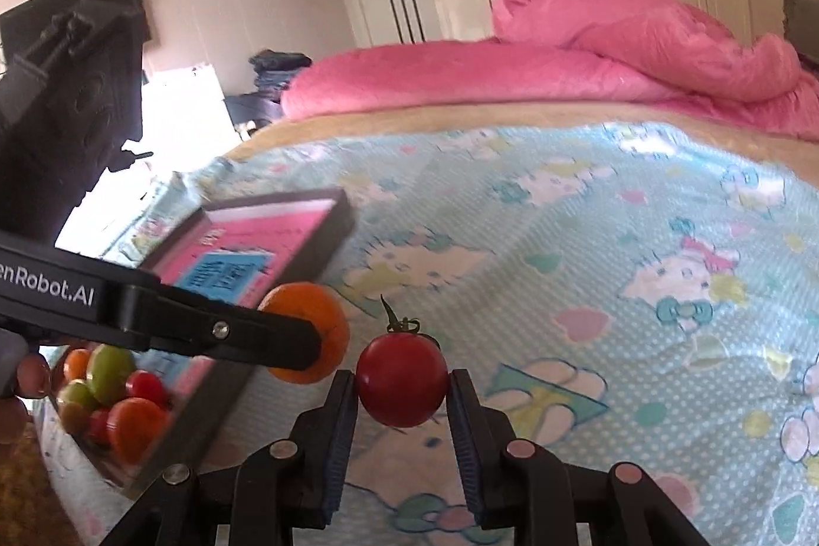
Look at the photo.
Q1. Compare the depth of the pale blue cartoon-cat bedsheet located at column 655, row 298 and the round red tomato located at column 399, row 370; which is closer to the camera?
A1. the round red tomato

Q2. Width of the round red tomato located at column 399, row 370 please. Answer in inches.
A2. 1.1 in or so.

